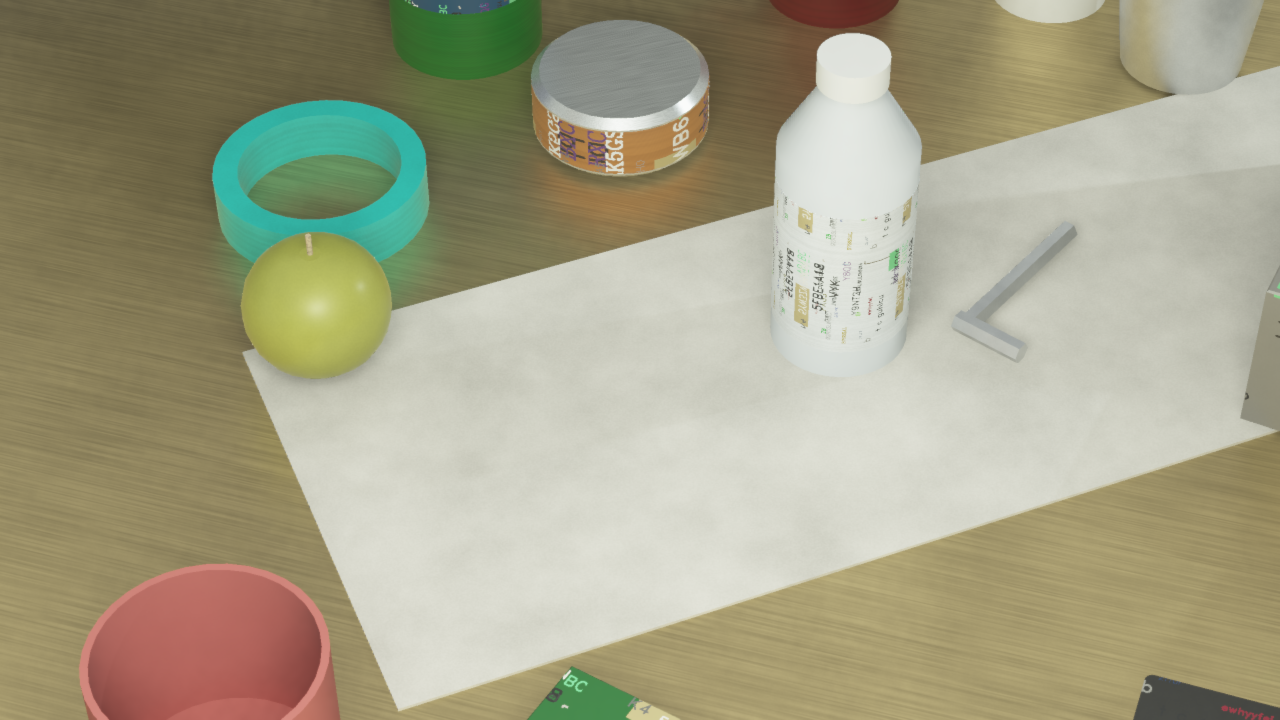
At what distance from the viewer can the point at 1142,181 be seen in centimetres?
125.2

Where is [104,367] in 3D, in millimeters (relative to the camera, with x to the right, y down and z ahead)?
(-236, 3, 1169)

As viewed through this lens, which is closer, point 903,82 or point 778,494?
point 778,494

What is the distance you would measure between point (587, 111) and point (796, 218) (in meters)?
0.170

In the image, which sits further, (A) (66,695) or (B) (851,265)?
(B) (851,265)

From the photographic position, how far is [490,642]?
41.36 inches

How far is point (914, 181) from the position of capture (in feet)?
3.617

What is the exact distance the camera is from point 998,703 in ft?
3.372

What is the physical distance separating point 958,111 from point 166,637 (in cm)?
50.1

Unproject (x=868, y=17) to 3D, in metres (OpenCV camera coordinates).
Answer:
(0.116, -0.173, 1.343)

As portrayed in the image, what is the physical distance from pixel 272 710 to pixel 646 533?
172mm

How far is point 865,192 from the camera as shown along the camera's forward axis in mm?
1086

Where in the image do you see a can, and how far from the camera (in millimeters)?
(620, 98), 1247 millimeters

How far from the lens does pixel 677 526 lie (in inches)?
43.10

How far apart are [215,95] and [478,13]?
13.8cm

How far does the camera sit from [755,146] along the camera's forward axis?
4.185 ft

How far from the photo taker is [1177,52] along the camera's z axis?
1.279 metres

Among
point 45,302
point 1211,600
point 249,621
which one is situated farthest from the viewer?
point 45,302
